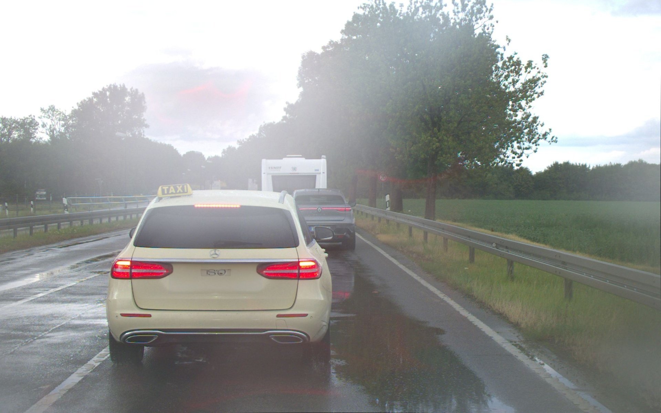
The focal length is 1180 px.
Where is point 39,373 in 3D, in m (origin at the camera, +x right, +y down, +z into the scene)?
(-2.38, 1.40, 9.71)

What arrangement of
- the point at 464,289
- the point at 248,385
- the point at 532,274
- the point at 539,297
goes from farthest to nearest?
the point at 532,274
the point at 464,289
the point at 539,297
the point at 248,385

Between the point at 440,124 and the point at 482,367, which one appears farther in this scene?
the point at 440,124

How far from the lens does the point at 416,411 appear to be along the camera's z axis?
826 cm

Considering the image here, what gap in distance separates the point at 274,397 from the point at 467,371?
187 centimetres

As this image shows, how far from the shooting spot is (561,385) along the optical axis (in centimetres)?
912

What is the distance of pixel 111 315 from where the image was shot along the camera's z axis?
886cm

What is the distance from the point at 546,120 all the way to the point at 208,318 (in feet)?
148

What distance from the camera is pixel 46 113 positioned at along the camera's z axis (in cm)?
3332

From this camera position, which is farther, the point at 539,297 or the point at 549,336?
the point at 539,297

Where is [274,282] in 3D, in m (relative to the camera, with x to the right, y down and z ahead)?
(-0.40, 0.59, 8.66)

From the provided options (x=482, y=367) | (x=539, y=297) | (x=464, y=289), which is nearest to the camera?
(x=482, y=367)

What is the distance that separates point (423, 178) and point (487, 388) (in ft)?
203

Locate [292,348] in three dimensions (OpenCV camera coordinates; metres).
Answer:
(-0.27, 1.09, 8.86)

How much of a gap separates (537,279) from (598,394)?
10.1 metres

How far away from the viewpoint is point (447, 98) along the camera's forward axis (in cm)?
5358

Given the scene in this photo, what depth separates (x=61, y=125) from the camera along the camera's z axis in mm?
33477

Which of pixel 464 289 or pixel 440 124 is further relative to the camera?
pixel 440 124

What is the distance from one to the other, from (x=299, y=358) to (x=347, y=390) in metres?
0.43

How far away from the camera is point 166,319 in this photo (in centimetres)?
880

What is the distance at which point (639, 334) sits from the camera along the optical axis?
1168cm

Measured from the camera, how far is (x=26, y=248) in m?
30.3

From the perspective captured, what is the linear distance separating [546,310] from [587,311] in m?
0.49
